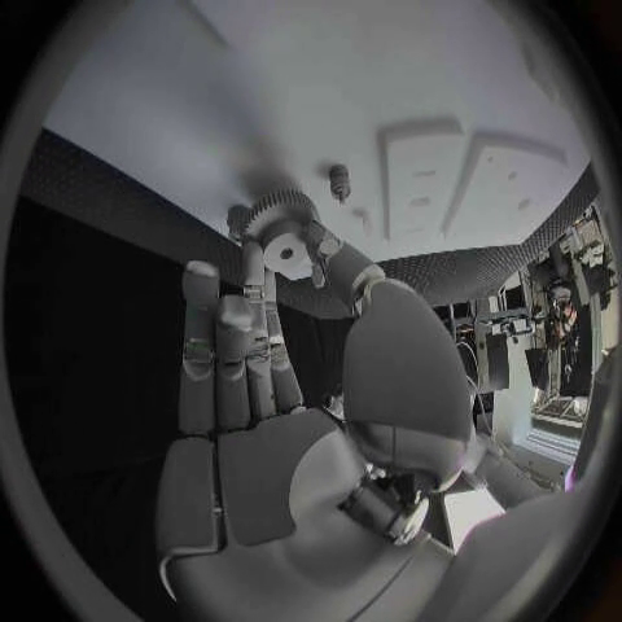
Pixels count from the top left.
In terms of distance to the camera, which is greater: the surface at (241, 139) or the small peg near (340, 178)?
small peg near (340, 178)
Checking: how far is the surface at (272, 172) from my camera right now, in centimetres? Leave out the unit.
10.5
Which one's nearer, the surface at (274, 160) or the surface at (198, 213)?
surface at (274, 160)
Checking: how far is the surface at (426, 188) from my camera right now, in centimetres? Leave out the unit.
10.0
